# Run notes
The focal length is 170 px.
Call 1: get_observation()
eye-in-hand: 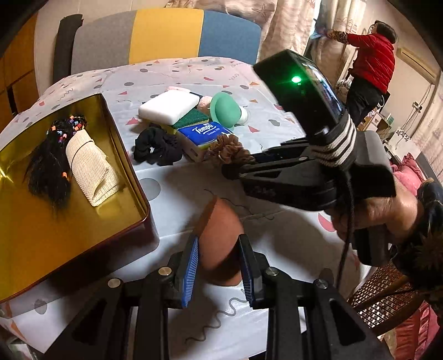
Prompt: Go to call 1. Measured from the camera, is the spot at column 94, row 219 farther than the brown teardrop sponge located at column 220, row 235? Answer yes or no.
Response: Yes.

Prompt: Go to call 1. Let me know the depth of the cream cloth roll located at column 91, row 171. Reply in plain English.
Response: I'd say 13.1 centimetres.

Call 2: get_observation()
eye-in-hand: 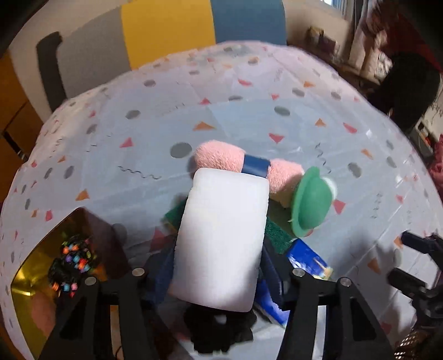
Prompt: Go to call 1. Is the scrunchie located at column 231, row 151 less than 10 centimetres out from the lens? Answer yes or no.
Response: No.

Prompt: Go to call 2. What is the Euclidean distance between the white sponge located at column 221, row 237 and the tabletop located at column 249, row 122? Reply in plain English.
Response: The distance is about 21.5 centimetres.

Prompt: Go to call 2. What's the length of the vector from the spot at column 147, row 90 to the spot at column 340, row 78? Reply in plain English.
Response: Close to 58.6 centimetres.

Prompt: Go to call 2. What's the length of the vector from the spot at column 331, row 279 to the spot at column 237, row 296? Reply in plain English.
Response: Around 12.4 centimetres.

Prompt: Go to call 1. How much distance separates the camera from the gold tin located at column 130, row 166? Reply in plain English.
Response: Looks like 11.8 centimetres.

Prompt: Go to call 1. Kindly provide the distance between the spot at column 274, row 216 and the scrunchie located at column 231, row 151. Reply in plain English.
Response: ~9.0 centimetres

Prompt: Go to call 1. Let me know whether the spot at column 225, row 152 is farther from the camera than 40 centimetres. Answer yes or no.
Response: No.

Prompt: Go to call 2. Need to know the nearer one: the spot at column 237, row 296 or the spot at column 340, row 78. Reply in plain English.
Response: It looks like the spot at column 237, row 296 is nearer.

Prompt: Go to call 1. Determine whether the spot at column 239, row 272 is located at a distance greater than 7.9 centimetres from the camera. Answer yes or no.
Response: Yes.

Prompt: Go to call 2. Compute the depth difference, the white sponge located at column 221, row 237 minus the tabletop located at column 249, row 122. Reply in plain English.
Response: -15.1 centimetres, approximately.

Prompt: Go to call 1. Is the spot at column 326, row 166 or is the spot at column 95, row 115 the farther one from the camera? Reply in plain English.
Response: The spot at column 95, row 115 is further away.

